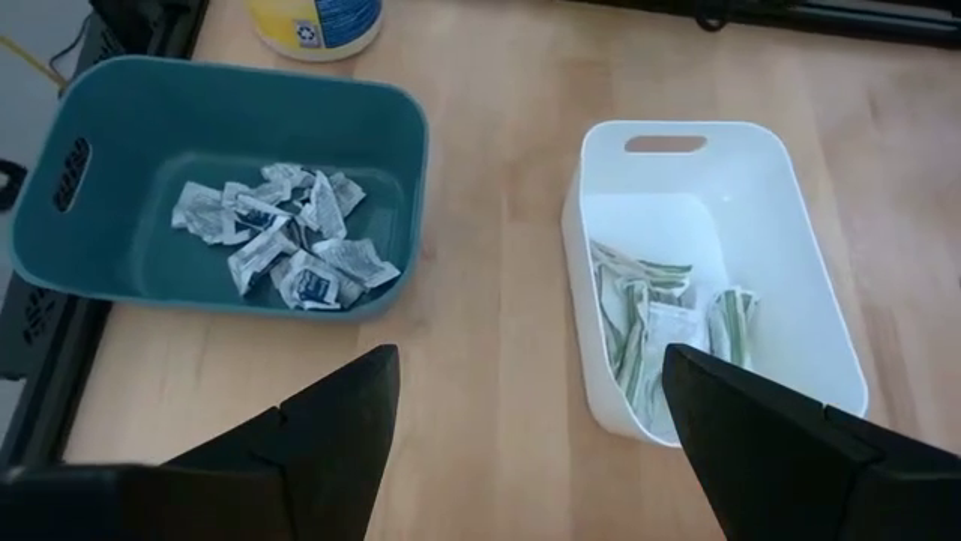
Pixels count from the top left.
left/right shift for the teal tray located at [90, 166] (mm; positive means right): -237
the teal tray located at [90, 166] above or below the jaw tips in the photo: above
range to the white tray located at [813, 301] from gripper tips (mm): 254
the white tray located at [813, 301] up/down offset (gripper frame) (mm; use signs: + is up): -56
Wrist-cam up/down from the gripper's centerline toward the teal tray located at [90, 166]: up
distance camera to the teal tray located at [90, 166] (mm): 277
